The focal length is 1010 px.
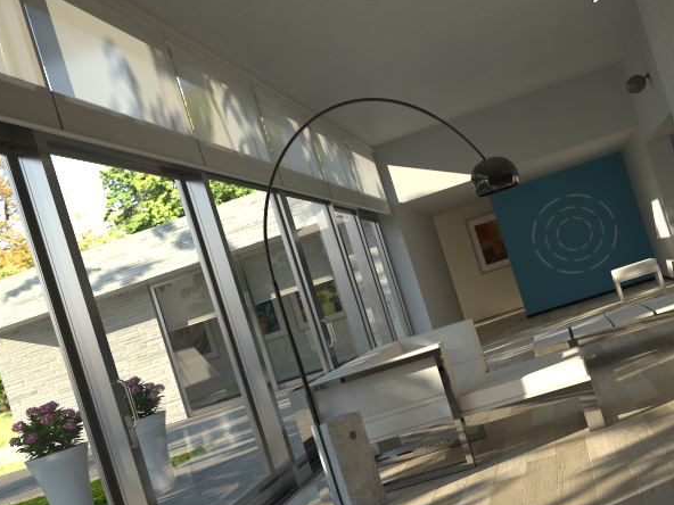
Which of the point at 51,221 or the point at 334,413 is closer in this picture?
the point at 51,221

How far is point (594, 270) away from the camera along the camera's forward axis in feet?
54.5

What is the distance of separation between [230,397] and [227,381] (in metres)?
0.10

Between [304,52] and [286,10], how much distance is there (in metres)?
1.18

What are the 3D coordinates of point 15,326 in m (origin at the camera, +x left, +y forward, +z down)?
(1.29, 4.12, 0.30)

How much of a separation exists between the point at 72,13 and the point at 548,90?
9329mm

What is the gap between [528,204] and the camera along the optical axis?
55.2 ft

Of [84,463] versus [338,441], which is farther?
[338,441]

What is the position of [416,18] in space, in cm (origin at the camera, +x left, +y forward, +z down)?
(-64, 814, -187)

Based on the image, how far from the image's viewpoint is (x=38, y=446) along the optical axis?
399cm

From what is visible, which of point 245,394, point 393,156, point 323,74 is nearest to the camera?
point 245,394

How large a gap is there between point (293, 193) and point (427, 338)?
7.09 feet

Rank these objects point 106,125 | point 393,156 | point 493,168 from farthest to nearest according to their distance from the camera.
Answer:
point 393,156
point 493,168
point 106,125

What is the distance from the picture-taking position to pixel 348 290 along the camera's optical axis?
978 centimetres

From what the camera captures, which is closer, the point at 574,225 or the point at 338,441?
the point at 338,441

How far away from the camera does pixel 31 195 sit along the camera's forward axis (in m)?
4.53

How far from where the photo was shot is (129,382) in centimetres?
473

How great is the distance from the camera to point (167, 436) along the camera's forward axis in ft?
16.2

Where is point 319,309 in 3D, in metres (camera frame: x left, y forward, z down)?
(0.14, 8.18, 0.47)

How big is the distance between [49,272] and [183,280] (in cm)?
139

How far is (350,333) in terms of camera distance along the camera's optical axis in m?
9.21

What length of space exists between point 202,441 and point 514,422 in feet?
6.54

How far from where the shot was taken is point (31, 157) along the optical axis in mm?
4529
